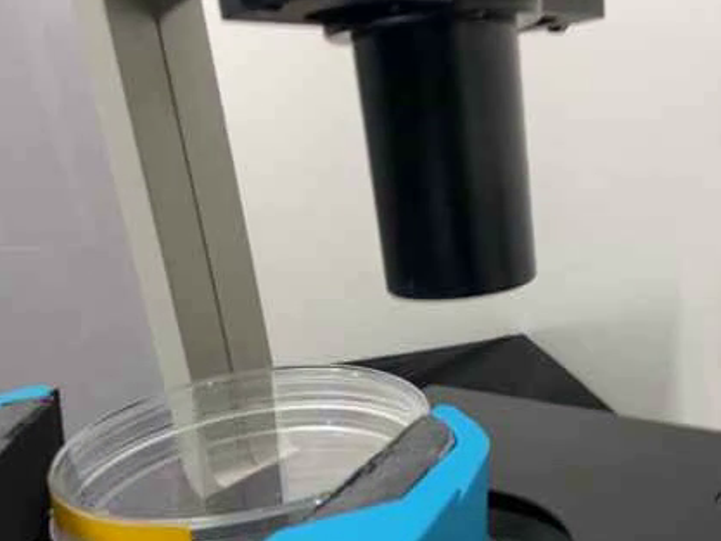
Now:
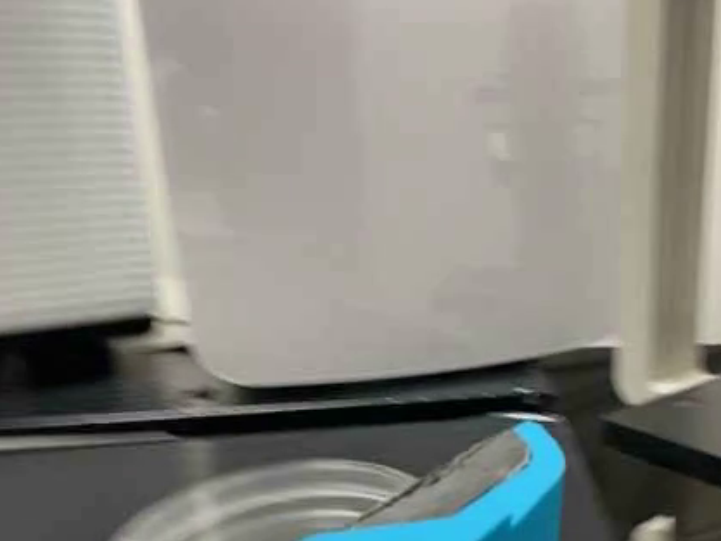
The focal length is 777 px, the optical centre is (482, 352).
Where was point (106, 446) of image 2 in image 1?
out of view
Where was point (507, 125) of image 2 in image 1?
[34, 177]
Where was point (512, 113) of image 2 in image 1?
[38, 162]
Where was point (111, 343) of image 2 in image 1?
out of view
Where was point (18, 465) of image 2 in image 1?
out of view
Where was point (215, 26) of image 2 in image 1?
out of view
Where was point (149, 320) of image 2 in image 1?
out of view
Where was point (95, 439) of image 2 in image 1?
out of view
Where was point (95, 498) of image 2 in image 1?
out of view
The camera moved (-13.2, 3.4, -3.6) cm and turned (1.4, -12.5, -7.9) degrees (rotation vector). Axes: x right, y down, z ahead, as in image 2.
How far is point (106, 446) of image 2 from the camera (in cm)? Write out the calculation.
Match in image 1: out of view, so can't triangulate
Depth ~ 39.1 cm
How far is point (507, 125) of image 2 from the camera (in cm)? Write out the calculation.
Match in image 1: (34, 177)
Lens distortion: small
Corrected for the turn = (34, 177) rotated by (-1.4, 12.5, 7.9) degrees = (262, 168)
Shift in x = 262 - 507 = -245 px
Pixels from centre = 262 - 482 = -220 px
Depth = (focal length * move right - pixels from centre * move ahead) / shift = (777 * (-13.2) - (-220) * (-3.6)) / (-245) = (-10256.4 - 792) / (-245) = -11048.4 / (-245) = 45.1 cm
